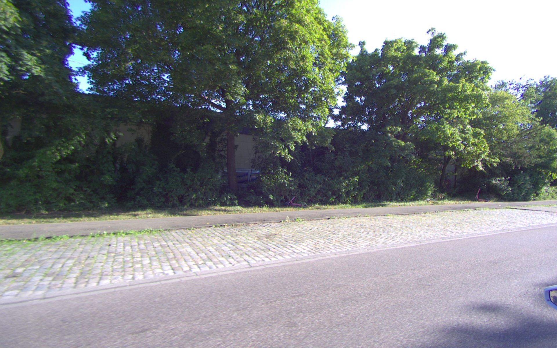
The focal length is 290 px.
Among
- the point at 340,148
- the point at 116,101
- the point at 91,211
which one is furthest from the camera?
the point at 340,148

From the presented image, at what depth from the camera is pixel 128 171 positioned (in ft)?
46.1

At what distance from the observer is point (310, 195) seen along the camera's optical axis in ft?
55.0

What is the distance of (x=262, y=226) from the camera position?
29.7 ft

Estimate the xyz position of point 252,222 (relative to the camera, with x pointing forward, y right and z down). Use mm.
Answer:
(10021, -997, 1560)

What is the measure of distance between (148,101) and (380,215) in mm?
11607

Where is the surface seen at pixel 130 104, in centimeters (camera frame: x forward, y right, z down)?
(1512, -792, -365)

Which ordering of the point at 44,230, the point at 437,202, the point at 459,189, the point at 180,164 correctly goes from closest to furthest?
the point at 44,230 → the point at 180,164 → the point at 437,202 → the point at 459,189

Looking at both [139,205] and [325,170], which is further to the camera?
[325,170]

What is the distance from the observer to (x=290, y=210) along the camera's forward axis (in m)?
13.0

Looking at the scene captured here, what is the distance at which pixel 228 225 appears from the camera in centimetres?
941

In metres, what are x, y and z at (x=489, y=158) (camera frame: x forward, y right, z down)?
(22.98, 16.79, -1.38)

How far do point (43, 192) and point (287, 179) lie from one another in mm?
10406

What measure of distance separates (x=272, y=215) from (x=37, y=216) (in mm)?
7976

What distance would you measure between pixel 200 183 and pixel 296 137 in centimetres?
504

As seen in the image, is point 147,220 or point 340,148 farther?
point 340,148

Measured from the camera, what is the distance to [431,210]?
15.0 m

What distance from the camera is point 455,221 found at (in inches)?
440

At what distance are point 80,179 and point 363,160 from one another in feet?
50.4

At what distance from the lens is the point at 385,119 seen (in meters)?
21.8

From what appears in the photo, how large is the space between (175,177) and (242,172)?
7691 millimetres

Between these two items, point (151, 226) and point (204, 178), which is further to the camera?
point (204, 178)

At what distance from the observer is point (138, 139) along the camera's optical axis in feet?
45.9
